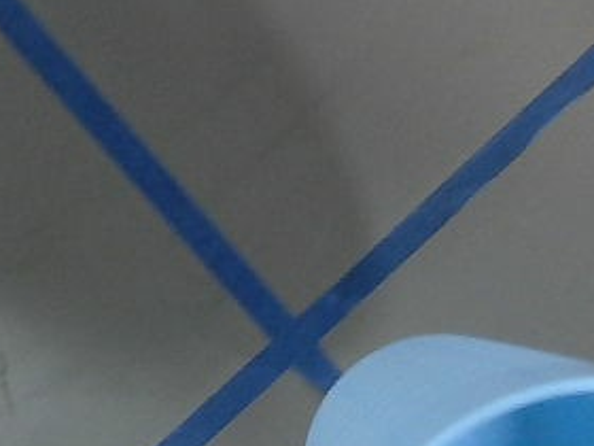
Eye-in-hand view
Q: Tell me the distance between the camera and the spot at (505,306). [meters] Answer in JSON.
A: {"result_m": 0.318}
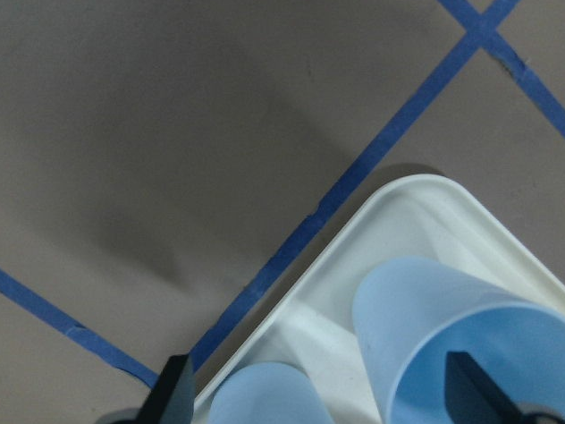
Q: Tell me the distance between the camera and the spot at (357,16). [meters] Answer in JSON.
A: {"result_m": 0.192}
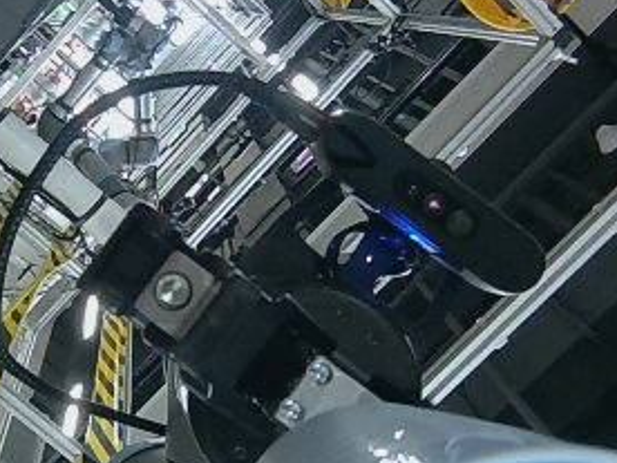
Q: Tell me the distance between the camera and the spot at (296,325). [meters] Answer in JSON.
A: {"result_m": 0.314}
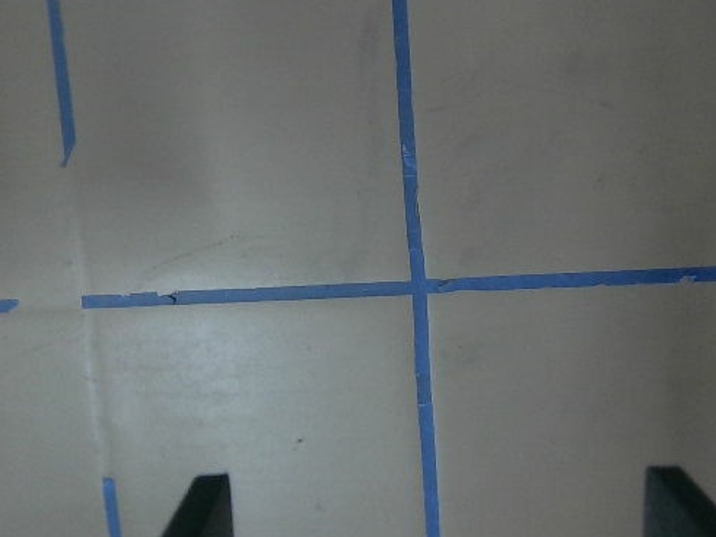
Q: Tell me the distance between the camera and the spot at (70,499). [meters] Answer in JSON.
A: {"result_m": 0.542}
